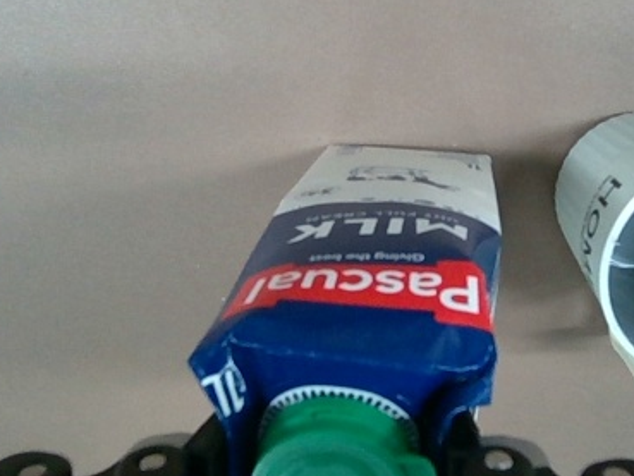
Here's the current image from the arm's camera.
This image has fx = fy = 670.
the milk @ (361, 294) depth from viewpoint - 0.143 meters.
estimated depth of the point at (426, 14) - 0.277 meters.
depth of the point at (445, 117) - 0.290 meters.
